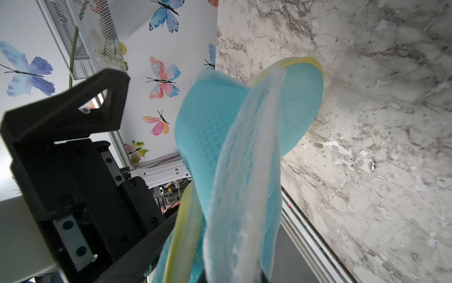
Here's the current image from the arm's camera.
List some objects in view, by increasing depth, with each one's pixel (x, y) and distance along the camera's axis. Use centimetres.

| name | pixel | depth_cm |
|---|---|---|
| white wire mesh basket | [98, 48] | 32.7 |
| butterfly wall sticker | [106, 51] | 33.9 |
| butterfly wall sticker | [164, 13] | 48.5 |
| butterfly wall sticker | [165, 83] | 61.0 |
| butterfly wall sticker | [211, 65] | 64.6 |
| butterfly wall sticker | [162, 126] | 70.5 |
| butterfly wall sticker | [136, 151] | 70.8 |

